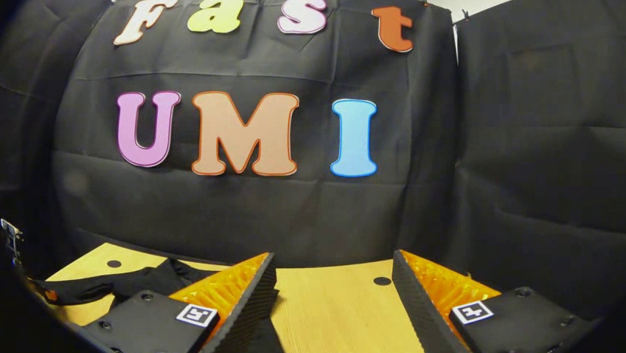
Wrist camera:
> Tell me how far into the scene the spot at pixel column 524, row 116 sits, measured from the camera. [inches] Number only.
23.5
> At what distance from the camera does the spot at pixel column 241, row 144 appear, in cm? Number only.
78.8
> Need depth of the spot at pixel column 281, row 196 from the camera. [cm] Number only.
80.9
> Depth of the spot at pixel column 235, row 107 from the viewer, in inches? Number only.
30.7
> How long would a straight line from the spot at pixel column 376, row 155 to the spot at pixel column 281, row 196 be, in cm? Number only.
37.8
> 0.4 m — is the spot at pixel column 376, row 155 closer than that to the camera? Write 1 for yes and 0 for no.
0
